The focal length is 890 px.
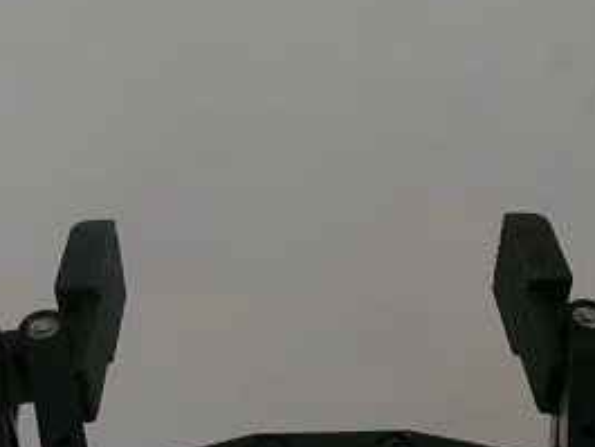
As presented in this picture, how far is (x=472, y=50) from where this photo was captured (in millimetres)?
505

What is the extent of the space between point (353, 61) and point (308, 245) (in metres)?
0.102

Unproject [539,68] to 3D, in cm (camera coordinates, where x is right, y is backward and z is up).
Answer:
(14.5, -52.4, 9.3)

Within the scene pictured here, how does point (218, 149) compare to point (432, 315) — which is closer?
point (218, 149)

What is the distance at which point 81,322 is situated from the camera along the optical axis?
0.541ft

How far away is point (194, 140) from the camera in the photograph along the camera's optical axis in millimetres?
442

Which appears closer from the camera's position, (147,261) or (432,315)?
(147,261)

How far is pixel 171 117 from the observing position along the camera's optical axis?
0.437 metres

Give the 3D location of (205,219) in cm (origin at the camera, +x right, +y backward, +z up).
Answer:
(-4.6, -44.6, 0.3)

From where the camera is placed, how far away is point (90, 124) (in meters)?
0.421

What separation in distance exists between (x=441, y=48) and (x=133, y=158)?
0.615 ft

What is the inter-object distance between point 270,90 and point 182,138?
53 mm

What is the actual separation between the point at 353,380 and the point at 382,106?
0.149 m

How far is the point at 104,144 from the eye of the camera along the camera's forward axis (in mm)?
424

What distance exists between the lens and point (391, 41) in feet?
1.590

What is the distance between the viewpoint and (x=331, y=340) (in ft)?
1.573

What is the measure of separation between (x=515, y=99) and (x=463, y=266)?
10.2cm

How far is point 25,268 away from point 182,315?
0.263ft

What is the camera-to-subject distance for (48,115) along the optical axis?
413 mm

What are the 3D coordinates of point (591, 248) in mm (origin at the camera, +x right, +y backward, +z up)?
(178, -542, -14)

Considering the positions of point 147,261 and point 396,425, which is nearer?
point 147,261
